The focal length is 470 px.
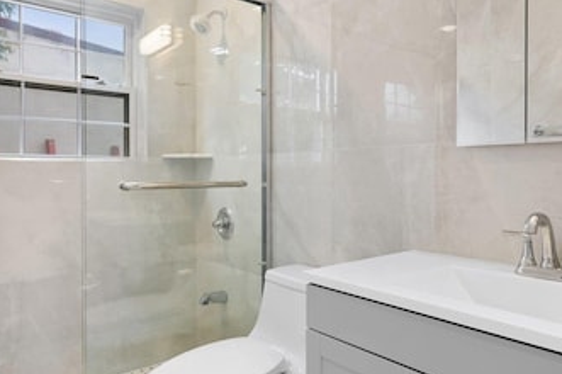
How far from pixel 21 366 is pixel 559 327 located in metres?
2.38

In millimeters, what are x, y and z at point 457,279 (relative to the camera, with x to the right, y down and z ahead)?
(506, 262, 1303)

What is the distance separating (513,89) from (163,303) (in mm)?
1740

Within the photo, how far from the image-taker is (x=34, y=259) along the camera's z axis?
7.79ft

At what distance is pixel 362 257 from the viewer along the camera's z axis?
5.90ft

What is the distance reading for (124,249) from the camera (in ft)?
7.05

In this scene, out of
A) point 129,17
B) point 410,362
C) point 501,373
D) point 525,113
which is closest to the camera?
point 501,373

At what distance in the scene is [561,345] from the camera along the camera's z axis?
0.74 meters

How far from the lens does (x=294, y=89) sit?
2141 mm

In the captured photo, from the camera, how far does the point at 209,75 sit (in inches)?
86.7

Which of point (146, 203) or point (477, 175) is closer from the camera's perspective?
point (477, 175)

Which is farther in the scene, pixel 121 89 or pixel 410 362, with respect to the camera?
pixel 121 89

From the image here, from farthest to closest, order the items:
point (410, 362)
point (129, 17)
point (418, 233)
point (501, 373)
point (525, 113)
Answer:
point (129, 17) → point (418, 233) → point (525, 113) → point (410, 362) → point (501, 373)

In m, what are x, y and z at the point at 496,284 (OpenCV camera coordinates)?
(0.59, 0.26, 1.23)

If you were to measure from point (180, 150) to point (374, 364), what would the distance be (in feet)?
4.58

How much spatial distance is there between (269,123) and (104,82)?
2.46 ft

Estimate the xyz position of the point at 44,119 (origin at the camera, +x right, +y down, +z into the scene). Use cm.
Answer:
(-113, -33, 238)

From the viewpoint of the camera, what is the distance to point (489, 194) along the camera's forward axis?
54.2 inches

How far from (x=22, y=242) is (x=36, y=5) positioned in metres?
1.12

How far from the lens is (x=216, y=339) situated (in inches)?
90.6

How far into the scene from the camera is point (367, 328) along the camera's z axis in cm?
111

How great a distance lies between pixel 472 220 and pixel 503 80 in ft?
1.42
